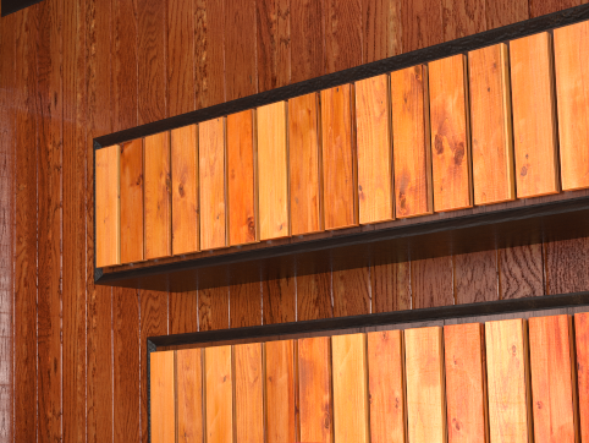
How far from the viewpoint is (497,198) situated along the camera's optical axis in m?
2.08

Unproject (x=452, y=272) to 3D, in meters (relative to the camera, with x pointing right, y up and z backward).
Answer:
(0.37, -0.12, -2.50)

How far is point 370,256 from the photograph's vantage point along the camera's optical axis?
8.16 feet

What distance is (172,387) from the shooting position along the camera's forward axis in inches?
102

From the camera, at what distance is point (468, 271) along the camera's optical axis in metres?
2.47

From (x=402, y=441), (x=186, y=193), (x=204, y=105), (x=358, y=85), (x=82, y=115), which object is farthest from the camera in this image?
(x=82, y=115)

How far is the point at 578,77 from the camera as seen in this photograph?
2007mm

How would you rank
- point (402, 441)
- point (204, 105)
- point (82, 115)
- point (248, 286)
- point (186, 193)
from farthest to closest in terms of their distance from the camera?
1. point (82, 115)
2. point (204, 105)
3. point (248, 286)
4. point (186, 193)
5. point (402, 441)

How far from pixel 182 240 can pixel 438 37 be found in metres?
0.78

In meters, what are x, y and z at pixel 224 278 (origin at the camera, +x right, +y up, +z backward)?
(-0.18, -0.15, -2.80)

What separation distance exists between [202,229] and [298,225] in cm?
30

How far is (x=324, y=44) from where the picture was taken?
2842 millimetres

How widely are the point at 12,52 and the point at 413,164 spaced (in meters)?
1.96

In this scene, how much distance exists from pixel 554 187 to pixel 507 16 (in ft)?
2.08

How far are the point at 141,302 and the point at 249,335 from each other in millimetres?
761

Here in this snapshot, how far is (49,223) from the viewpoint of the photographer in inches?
137

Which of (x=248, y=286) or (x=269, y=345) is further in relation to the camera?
(x=248, y=286)

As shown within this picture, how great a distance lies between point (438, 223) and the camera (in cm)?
220

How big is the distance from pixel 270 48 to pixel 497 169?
1049 mm

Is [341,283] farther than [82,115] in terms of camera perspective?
No

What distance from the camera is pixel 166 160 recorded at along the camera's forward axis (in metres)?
2.70

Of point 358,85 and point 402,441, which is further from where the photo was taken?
point 358,85

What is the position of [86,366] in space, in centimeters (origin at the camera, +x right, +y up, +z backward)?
(-63, -44, -330)
